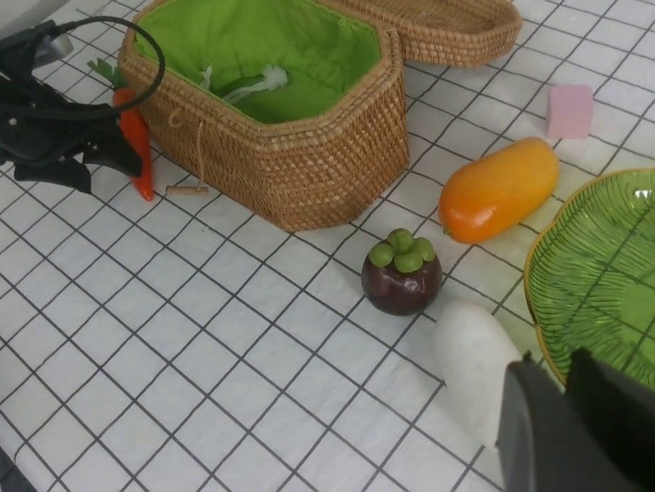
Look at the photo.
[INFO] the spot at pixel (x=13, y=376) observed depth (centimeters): 53.7
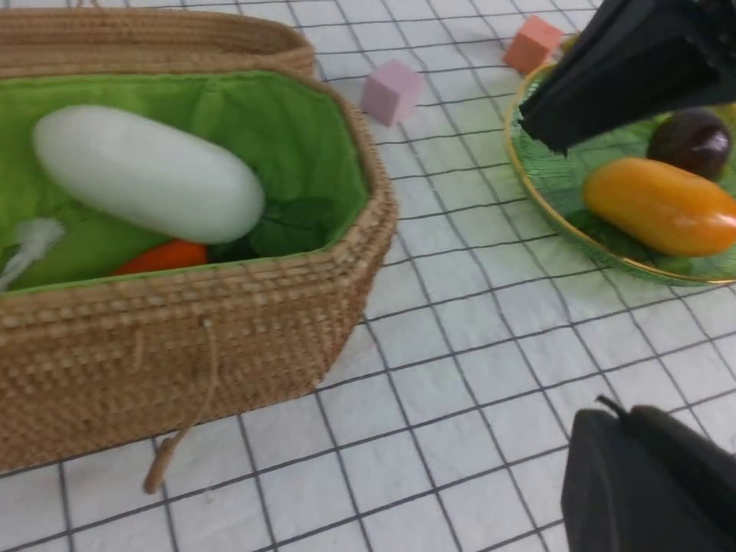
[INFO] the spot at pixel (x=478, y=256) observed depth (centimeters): 52.3
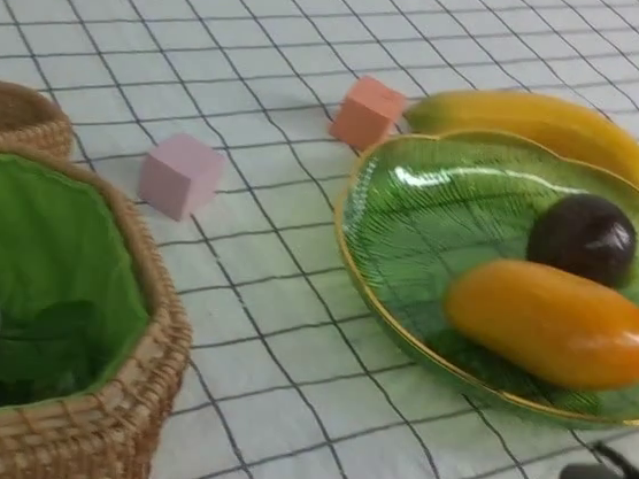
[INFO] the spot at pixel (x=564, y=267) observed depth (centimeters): 63.0
